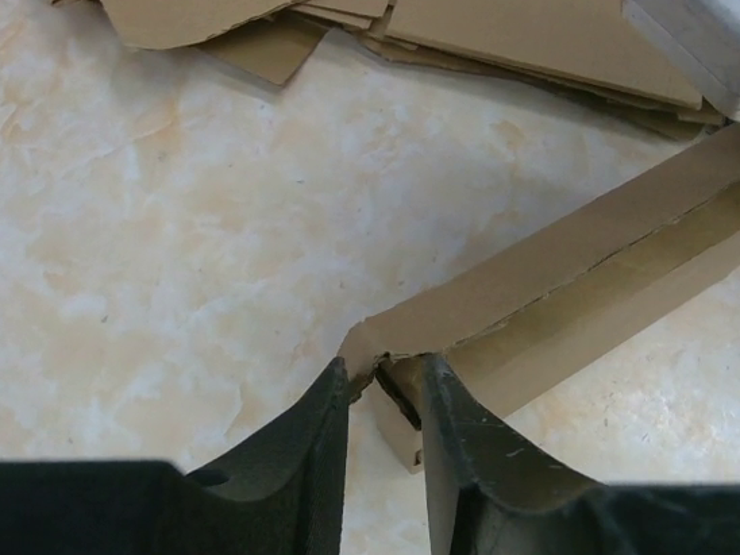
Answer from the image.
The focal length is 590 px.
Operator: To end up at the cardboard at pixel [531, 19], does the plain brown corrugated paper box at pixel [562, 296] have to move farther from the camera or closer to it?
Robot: farther
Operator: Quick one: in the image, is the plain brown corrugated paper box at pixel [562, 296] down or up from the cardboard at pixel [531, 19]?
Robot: down
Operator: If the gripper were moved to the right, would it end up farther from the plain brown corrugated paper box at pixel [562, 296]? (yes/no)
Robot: no
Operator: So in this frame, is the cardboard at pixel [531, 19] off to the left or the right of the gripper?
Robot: right
